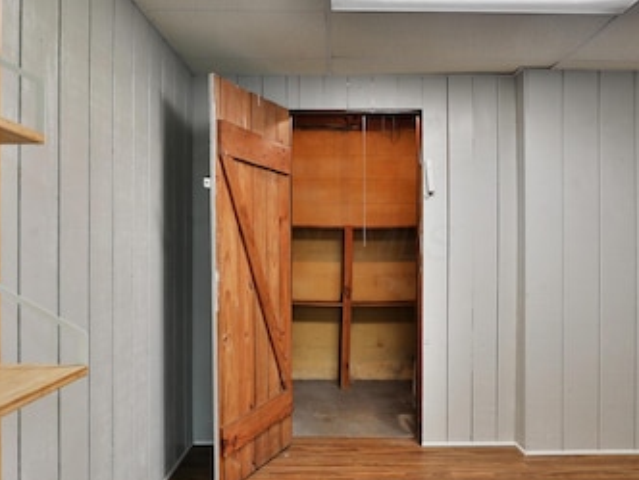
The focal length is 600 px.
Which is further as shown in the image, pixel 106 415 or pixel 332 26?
pixel 332 26

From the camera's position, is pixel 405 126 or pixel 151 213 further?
pixel 405 126

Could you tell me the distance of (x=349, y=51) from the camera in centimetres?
301

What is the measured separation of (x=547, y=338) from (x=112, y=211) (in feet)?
7.79

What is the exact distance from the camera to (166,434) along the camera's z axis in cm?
299

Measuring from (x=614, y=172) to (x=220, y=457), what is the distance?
2563mm

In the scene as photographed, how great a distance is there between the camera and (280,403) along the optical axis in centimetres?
331

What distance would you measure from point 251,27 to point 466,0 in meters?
1.02

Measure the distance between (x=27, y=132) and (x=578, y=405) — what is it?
3.10 m

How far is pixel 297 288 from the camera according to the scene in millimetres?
4812

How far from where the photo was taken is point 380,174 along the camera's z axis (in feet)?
15.0

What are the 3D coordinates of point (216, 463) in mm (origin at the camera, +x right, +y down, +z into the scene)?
(-466, 1015, 2734)

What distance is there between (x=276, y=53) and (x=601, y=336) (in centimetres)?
233

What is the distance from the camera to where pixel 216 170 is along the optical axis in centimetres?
275

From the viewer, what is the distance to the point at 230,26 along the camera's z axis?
2.71 metres

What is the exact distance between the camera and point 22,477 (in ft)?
5.12

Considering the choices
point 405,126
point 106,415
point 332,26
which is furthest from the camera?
point 405,126

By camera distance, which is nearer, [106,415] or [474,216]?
[106,415]

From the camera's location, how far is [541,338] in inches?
129

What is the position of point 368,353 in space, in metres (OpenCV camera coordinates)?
(0.40, 0.92, 4.83)

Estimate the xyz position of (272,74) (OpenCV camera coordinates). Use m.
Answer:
(-0.27, -0.96, 3.48)

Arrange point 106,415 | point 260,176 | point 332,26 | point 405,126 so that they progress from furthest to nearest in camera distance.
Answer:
point 405,126 → point 260,176 → point 332,26 → point 106,415

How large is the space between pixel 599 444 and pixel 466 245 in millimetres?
1309
